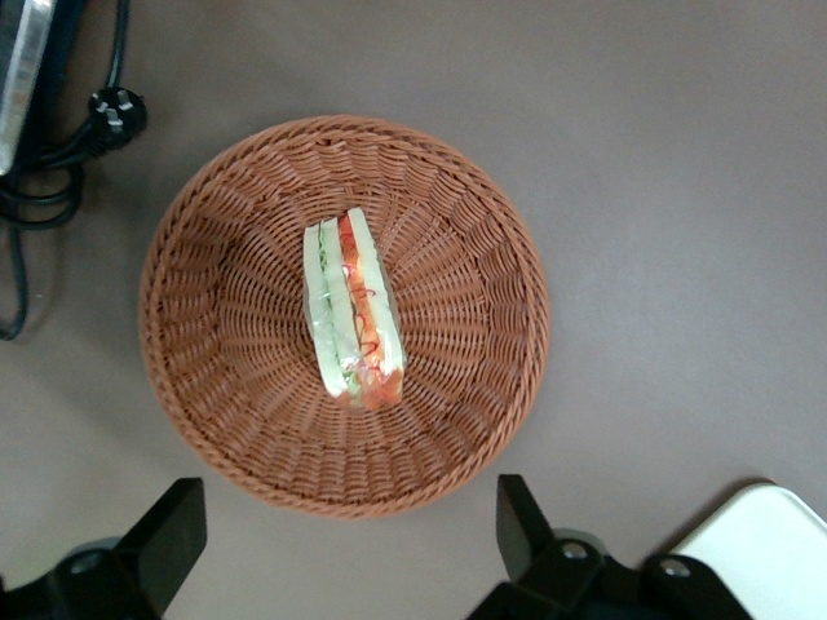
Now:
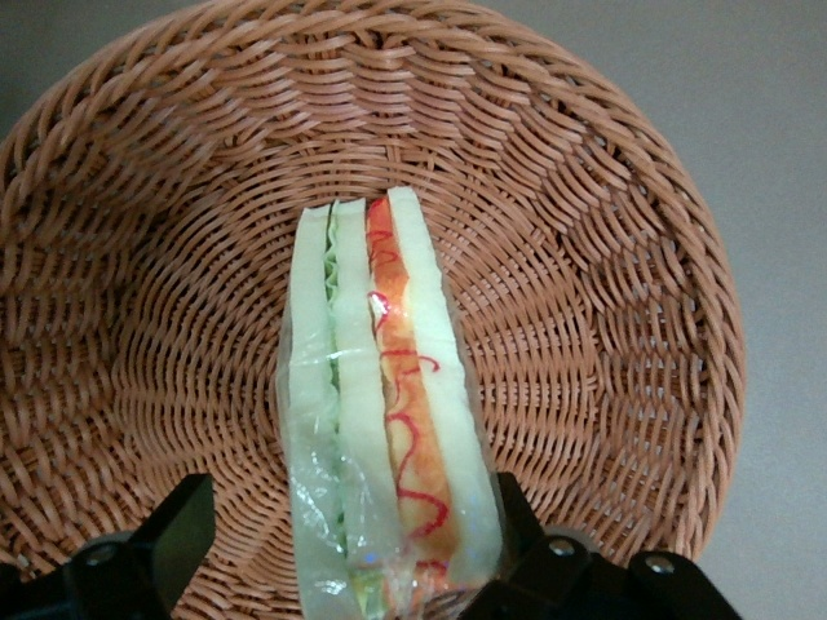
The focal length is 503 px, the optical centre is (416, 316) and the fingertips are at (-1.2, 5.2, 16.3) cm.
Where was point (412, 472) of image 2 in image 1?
[365, 335]
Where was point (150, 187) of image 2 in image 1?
[225, 229]
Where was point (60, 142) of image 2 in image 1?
[186, 217]
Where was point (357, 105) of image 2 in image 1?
[324, 169]
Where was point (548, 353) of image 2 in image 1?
[452, 286]
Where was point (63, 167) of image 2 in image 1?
[188, 228]
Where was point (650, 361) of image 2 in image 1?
[503, 280]
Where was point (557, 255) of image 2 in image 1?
[448, 230]
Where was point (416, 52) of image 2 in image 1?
[347, 143]
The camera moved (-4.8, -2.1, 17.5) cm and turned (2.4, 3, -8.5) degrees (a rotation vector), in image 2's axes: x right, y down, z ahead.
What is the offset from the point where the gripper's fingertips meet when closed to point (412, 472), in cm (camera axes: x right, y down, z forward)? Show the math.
In image 1: (365, 335)
Lens distortion: small
Without the rotation = (365, 335) rotated by (-2.4, -3, 8.5) degrees = (334, 346)
Parallax in y = 346 − 472 = -126 px
Pixels from centre = 346 − 316 = 30 px
Depth = (focal length × move down − pixels from centre × move ahead) / parallax = (503 × (-2.1) − 30 × 17.5) / (-126) = (-1056.3 − 525) / (-126) = -1581.3 / (-126) = 12.5 cm
Right of the camera = (x − centre x) × depth / focal length = (412 − 416) × 12.5 / 503 = -0.1 cm
Down from the camera = (y − centre y) × depth / focal length = (472 − 316) × 12.5 / 503 = 3.9 cm
Offset = (right, down, depth) − fingertips = (-0.1, 3.9, 12.5) − (-1.2, 5.2, 16.3) = (1.1, -1.3, -3.8) cm
Between the fingers? no
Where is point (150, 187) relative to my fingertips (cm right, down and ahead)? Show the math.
In image 1: (225, 229)
Lens distortion: small
Without the rotation = (225, 229) rotated by (-2.4, -3, 8.5) degrees = (210, 219)
Parallax in x = 210 − 150 = 60 px
Pixels from centre = 210 − 416 = -206 px
Depth = (focal length × move right − pixels from centre × move ahead) / parallax = (503 × (-4.8) − (-206) × 17.5) / 60 = (-2414.4 − (-3605)) / 60 = 1190.6 / 60 = 19.8 cm
Right of the camera = (x − centre x) × depth / focal length = (150 − 416) × 19.8 / 503 = -10.5 cm
Down from the camera = (y − centre y) × depth / focal length = (187 − 316) × 19.8 / 503 = -5.1 cm
Offset = (right, down, depth) − fingertips = (-10.5, -5.1, 19.8) − (-1.2, 5.2, 16.3) = (-9.3, -10.3, 3.5) cm
Between the fingers? no
